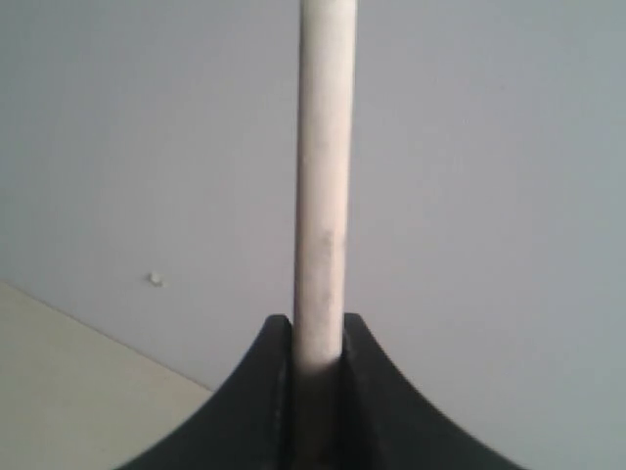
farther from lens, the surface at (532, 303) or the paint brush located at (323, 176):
surface at (532, 303)
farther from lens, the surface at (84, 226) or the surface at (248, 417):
surface at (84, 226)
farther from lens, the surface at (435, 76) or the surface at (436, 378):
surface at (436, 378)
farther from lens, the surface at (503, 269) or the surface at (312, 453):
surface at (503, 269)
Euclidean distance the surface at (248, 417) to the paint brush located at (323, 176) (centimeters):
4.1
